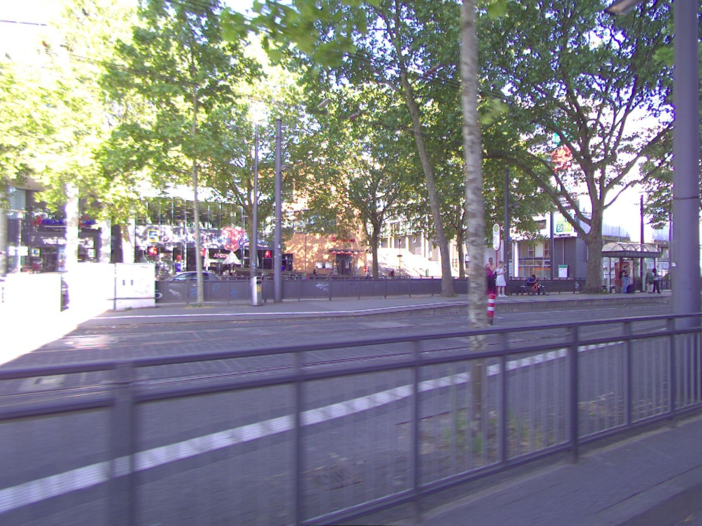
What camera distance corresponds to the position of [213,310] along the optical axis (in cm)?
1344

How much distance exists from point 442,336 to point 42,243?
168 feet

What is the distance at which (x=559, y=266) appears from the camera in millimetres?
63929

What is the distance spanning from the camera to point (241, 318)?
12033 mm

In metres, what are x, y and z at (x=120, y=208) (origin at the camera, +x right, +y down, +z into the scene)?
(-14.97, -3.38, 28.34)

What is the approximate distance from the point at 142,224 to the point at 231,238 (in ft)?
36.5

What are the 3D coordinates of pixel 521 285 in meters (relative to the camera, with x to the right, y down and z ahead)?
(9.76, 1.21, 24.60)

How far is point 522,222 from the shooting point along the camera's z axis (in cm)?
4330

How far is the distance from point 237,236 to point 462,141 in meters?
59.4

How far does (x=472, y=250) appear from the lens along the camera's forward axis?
3.41m

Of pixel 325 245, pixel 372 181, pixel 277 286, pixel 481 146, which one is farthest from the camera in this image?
pixel 325 245

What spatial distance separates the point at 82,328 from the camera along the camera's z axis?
10141 mm

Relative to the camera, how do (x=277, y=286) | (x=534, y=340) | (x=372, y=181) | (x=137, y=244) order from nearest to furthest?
(x=534, y=340) < (x=277, y=286) < (x=372, y=181) < (x=137, y=244)

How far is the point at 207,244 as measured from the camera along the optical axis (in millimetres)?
58408

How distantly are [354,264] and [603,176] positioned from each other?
40089 millimetres

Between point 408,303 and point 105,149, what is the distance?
1068cm

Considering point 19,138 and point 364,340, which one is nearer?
point 364,340

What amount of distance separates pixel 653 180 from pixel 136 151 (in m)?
41.4

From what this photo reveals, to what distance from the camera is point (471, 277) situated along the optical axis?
3379mm

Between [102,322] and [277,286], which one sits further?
[277,286]

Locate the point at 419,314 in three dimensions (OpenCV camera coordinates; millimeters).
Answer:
(2182, 1598, 13707)

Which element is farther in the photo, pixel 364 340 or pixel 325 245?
pixel 325 245

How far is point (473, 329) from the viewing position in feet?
11.1
